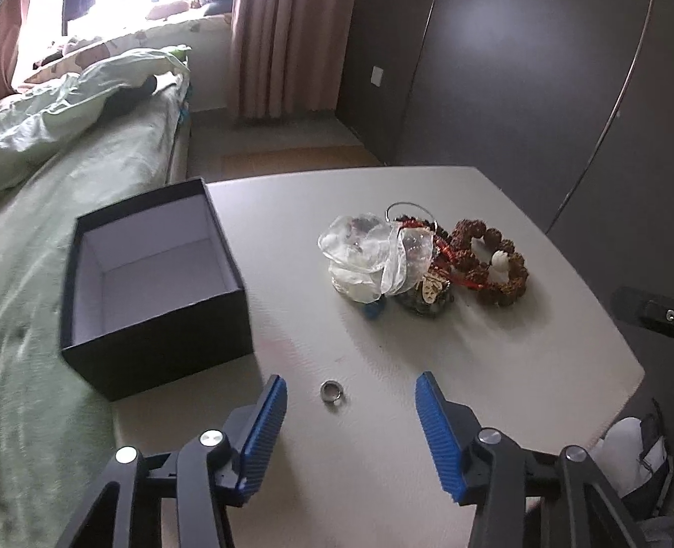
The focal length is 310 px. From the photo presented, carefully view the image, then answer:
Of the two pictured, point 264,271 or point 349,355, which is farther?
point 264,271

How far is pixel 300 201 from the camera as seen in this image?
0.956 feet

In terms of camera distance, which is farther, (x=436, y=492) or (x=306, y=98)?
(x=306, y=98)

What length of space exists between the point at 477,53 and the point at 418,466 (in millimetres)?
994

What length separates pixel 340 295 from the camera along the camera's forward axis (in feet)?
0.722

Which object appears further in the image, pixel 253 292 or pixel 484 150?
pixel 484 150

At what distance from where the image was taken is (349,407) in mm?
164

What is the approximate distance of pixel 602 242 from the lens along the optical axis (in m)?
0.474

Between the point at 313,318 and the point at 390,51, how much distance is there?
1.304 m

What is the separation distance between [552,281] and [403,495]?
0.842 feet

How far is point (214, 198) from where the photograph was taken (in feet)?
0.923

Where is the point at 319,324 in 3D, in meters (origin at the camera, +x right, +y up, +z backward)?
(-0.011, -0.033, -0.201)

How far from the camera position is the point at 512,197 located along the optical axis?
27.94 inches

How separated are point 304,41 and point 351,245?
153.0 cm

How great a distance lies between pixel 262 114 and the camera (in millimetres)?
1425

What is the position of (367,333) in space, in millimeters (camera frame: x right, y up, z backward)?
(20, -39, -200)

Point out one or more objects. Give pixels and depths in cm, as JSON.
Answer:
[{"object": "open black box", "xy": [153, 287], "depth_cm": 19.8}]

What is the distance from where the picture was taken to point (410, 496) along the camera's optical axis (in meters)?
0.128
